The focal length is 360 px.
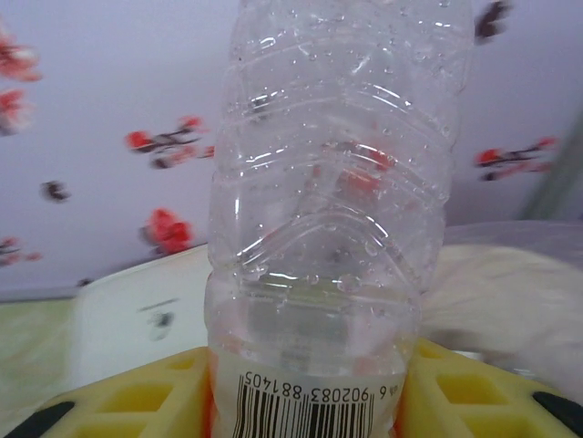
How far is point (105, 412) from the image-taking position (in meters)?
0.060

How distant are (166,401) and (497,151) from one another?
1.774 feet

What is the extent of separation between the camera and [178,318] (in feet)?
1.675

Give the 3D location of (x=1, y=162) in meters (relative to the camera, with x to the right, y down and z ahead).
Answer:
(-0.400, -0.077, 0.480)

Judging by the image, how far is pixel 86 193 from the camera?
523 mm

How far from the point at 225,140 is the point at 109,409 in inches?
16.17

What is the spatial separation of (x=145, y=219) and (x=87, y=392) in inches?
21.18

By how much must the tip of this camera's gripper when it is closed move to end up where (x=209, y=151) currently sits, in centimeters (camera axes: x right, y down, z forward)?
(-11.6, -12.9, 38.5)

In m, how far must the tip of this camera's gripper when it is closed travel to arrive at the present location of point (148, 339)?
0.466

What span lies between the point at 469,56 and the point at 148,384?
0.450m

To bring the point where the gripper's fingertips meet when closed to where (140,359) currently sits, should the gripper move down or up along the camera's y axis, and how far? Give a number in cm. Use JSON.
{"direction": "down", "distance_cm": 15.1}

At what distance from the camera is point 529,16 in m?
0.368

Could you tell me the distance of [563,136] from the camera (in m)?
0.473

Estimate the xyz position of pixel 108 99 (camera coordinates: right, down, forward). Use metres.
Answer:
(-0.222, -0.143, 0.421)

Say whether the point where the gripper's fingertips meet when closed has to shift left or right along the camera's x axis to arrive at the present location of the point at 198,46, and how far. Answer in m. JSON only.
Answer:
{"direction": "left", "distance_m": 0.106}

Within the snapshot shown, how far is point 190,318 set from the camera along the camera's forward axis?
50.8cm

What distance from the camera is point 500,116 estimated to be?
1.476 ft

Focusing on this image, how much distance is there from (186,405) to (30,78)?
480 mm

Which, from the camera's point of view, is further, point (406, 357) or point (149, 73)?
point (149, 73)

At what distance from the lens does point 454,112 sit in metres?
0.428

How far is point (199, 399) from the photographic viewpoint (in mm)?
68

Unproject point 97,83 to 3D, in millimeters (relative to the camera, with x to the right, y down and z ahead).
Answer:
(-227, -157, 407)

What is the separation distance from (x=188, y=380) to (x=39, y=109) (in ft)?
1.595

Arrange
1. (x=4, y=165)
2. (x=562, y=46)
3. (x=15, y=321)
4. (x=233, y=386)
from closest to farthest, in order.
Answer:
(x=233, y=386), (x=562, y=46), (x=4, y=165), (x=15, y=321)

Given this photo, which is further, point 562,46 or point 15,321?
point 15,321

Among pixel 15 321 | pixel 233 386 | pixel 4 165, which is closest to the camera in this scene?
pixel 233 386

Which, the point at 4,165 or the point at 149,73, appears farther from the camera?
the point at 4,165
